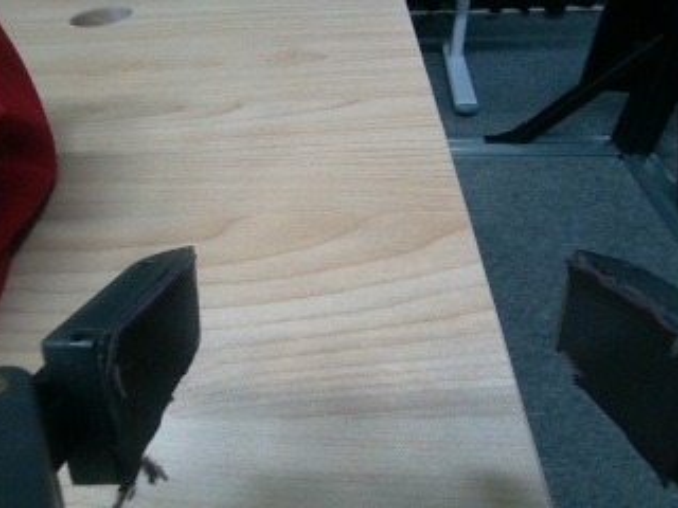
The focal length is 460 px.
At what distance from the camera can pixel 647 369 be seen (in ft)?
0.236

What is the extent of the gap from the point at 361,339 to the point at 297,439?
0.036 metres

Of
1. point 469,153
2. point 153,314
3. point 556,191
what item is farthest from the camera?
point 469,153

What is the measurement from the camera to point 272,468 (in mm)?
117

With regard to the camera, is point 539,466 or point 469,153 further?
point 469,153

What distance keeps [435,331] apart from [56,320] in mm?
126

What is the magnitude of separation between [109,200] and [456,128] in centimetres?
128.9

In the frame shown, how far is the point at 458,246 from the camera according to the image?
172 millimetres

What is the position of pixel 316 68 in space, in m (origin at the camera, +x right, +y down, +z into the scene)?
(-0.014, -0.115, 0.286)

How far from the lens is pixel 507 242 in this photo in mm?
1027

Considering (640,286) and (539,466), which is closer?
(640,286)

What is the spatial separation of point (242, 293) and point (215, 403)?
0.041 meters

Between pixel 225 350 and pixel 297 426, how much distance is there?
3.4 cm

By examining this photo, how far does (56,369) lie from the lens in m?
0.061

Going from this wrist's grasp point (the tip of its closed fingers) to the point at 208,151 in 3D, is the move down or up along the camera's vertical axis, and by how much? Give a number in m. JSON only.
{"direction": "up", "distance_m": 0.057}

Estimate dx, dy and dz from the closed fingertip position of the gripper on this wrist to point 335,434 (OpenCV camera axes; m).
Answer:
(-0.008, 0.042, 0.011)

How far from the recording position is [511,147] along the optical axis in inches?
50.50

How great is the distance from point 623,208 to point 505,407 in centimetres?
115.9

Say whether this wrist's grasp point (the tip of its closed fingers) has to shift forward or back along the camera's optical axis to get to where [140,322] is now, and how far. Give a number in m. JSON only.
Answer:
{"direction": "back", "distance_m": 0.042}

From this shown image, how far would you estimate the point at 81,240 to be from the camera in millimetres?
182

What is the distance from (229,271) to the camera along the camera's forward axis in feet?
0.548

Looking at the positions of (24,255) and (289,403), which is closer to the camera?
(289,403)

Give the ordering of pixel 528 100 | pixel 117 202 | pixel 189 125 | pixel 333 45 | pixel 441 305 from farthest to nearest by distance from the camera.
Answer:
pixel 528 100 → pixel 333 45 → pixel 189 125 → pixel 117 202 → pixel 441 305

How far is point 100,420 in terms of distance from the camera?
6.4 cm

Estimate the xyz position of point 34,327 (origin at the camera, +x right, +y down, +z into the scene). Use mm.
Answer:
(-102, 25, 152)

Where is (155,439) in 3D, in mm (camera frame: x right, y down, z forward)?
(-50, 50, 124)

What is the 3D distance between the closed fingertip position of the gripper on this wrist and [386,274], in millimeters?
52
